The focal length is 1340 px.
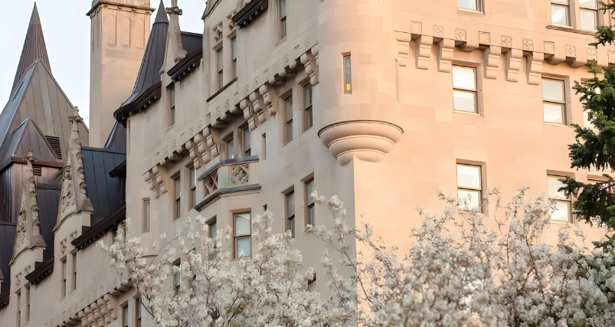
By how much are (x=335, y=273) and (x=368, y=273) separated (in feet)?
6.79

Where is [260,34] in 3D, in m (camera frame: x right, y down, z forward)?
(-1.50, -4.14, 42.84)

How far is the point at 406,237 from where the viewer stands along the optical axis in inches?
1441

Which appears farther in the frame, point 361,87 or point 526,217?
point 361,87

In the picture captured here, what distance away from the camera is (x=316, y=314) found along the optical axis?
102 ft

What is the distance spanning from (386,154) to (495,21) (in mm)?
5772

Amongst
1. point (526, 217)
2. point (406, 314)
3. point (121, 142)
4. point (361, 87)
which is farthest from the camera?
point (121, 142)

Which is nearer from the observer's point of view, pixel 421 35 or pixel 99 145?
pixel 421 35

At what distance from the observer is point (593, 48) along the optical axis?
4078 centimetres

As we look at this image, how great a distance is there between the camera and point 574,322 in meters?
27.3

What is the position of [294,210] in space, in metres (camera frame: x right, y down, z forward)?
(-0.39, 1.41, 39.84)

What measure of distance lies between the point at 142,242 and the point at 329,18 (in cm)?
1565

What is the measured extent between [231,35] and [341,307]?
1641 centimetres

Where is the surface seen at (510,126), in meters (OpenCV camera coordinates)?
(5.98, -1.08, 39.47)

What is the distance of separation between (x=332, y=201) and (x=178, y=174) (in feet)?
67.6

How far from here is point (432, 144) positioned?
38250mm

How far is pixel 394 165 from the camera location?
37.4 meters

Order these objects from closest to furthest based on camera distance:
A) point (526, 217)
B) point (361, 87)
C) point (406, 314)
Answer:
point (406, 314), point (526, 217), point (361, 87)

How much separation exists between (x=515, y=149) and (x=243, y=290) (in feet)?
38.1

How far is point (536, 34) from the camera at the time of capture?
40188 mm

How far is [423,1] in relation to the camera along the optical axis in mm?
39094

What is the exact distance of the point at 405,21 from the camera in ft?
127

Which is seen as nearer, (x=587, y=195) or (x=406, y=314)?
(x=406, y=314)
